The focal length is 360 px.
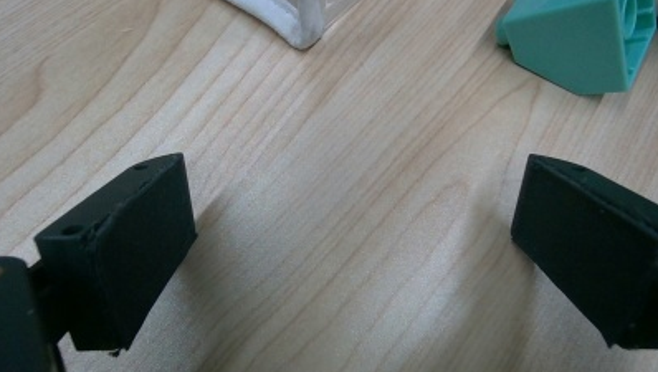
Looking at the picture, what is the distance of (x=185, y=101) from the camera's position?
0.373ft

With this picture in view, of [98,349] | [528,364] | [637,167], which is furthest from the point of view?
[637,167]

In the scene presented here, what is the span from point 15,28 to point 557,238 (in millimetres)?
176

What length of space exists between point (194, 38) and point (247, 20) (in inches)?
0.76

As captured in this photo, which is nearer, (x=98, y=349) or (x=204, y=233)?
(x=98, y=349)

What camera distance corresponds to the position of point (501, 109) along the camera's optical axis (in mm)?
114

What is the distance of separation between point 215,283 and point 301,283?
2.2 cm

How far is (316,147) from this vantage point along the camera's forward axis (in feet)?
0.353

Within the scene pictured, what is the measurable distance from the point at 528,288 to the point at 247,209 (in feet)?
0.256

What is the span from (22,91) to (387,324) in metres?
0.133

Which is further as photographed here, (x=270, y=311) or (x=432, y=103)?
(x=432, y=103)

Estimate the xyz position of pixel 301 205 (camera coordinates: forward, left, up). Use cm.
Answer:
(10.1, 0.8, -0.6)

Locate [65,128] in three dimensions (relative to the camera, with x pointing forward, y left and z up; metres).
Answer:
(0.110, 0.081, 0.018)

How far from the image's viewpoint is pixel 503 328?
0.294 feet

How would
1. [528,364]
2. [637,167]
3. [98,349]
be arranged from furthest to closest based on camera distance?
[637,167], [528,364], [98,349]

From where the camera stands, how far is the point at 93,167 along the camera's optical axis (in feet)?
0.345

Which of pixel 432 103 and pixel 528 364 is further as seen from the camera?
pixel 432 103

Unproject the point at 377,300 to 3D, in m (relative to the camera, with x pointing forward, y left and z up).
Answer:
(0.092, -0.012, -0.029)

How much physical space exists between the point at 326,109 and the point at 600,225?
0.077 meters

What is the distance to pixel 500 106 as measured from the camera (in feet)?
0.374

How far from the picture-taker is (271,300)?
0.091 metres

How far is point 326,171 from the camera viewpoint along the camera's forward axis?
0.105m

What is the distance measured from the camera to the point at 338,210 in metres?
0.100
